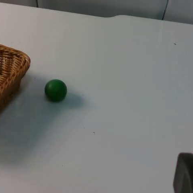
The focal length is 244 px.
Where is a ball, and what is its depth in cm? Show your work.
Location: (56, 89)
Edges: (44, 90), (67, 90)
Apparent size = 67 - 44 = 23 px
Actual size: about 4.5 cm
Depth = focal length * actual size / apparent size = 244 * 4.5 / 23 = 47.7 cm
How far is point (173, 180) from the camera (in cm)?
40.9
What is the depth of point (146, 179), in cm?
40.6
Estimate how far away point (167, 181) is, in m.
0.407
